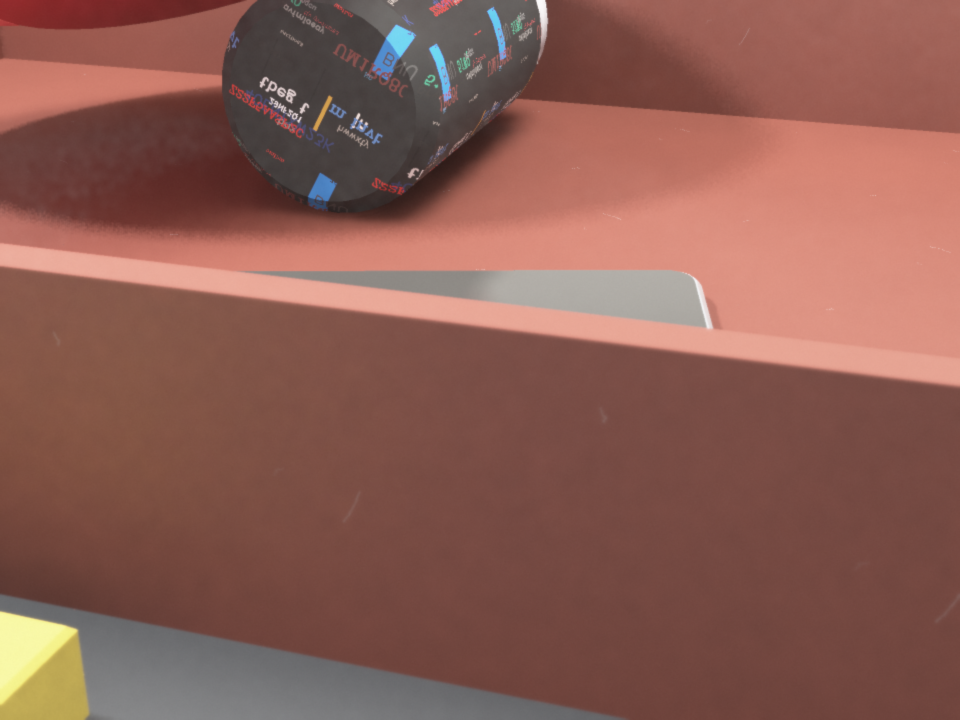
Input: Compared to the surface at (253,306), how much farther from the lens is the surface at (485,235)? Give it in centimeters. Just the number.
Output: 23.5
Input: How much farther from the camera is the surface at (294,192) than the surface at (927,556)? Give it in centimeters. Just the number.
Output: 27.8
Input: Depth reading at the surface at (588,309)? Give it in centimeters. Just the number.
Output: 43.9
Input: Is the camera more than 20 cm away from the surface at (116,518)? Yes or no?
Output: yes
Input: i need the depth for the surface at (465,588)
Give it in centimeters. Just the number.
Output: 29.2
Input: If you stretched a string from the surface at (294,192) straight to the surface at (588,309), how long would it be? Give it in centimeters. Just the number.
Output: 14.1
